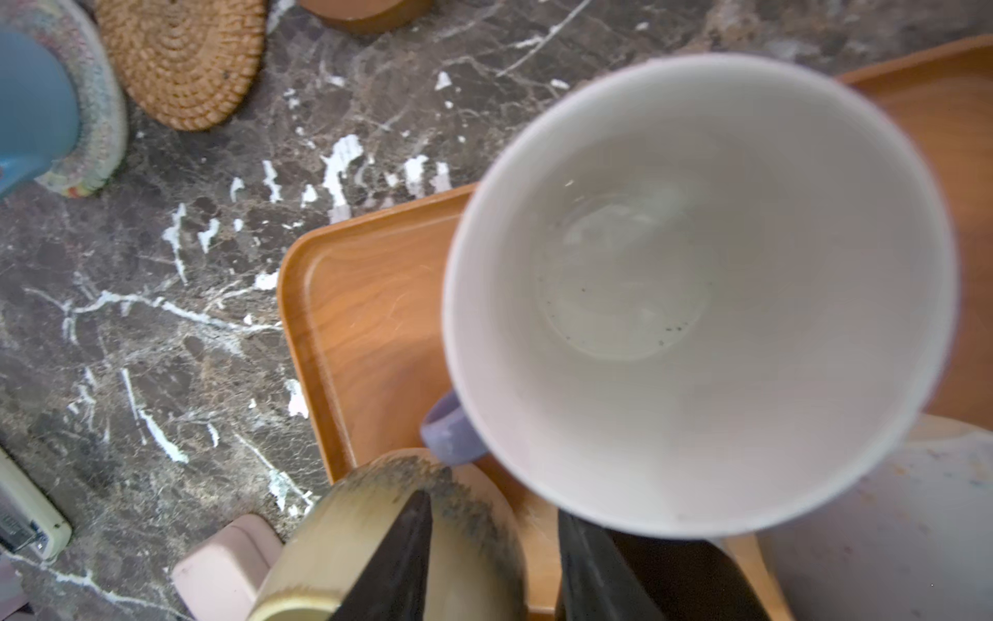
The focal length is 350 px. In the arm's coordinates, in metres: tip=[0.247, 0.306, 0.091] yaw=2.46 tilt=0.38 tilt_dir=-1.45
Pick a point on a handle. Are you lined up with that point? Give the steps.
Handle: pixel (451, 430)
Spot straight below the gripper: (535, 386)
Gap right in the image ~ -0.015 m
Gap up in the image ~ 0.015 m (measured parallel to the ground, though from here the point appears below the landing spot)
Image right, in the arm's axes = (cos(yaw), sin(yaw)) = (cos(2.46), sin(2.46)) = (-0.777, 0.630)
Image up, in the arm's axes = (-sin(yaw), cos(yaw)) = (-0.630, -0.777)
Move = gap right * image right + gap up * image up = -0.015 * (-0.777, 0.630) + 0.015 * (-0.630, -0.777) = (0.002, -0.021) m
Goal = tip + move = (0.247, 0.306) + (0.002, -0.021) = (0.249, 0.285) m
Distance to move = sqrt(0.002**2 + (-0.021)**2) = 0.021 m
Lined up (within 0.02 m)? 0.021 >= 0.02, so no
